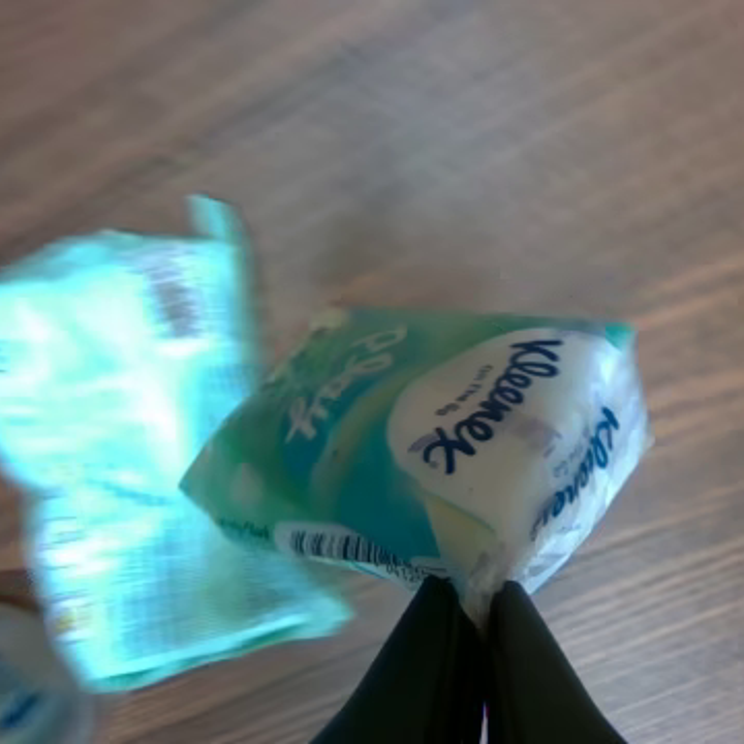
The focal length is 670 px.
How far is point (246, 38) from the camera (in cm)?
18.2
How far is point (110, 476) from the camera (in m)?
0.175
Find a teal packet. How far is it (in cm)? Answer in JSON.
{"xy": [89, 348], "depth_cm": 16.9}
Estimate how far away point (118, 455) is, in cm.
17.4
